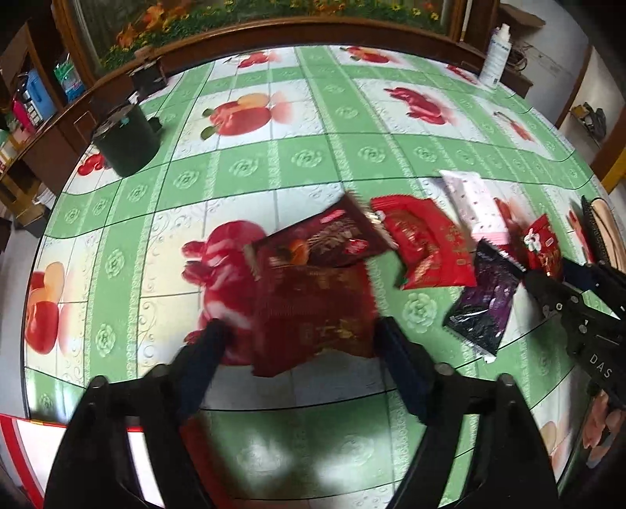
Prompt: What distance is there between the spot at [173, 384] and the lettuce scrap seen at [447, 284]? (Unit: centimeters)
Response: not in the image

Prompt: The spot at [353, 447] and the spot at [137, 198]: which is further from the camera?
Response: the spot at [137, 198]

Prompt: How far away does the green fruit-print tablecloth seen at [304, 156] sit from the point where this was shot? (Unit: centimeters)
Response: approximately 17.7 cm

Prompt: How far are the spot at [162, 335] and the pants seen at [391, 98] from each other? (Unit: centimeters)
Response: can't see any pants

Prompt: Locate a blurred dark red packet and estimate the distance from the camera (centimeters).
Response: [313, 313], 10.4 cm

